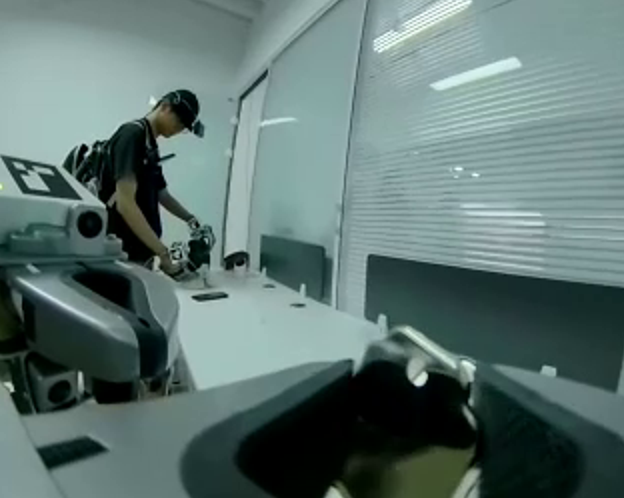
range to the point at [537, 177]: 0.55 meters.
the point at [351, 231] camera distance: 1.19 meters.
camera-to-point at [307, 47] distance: 1.69 meters.
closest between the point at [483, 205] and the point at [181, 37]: The point at [483, 205].
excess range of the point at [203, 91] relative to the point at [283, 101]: 1.12 meters.
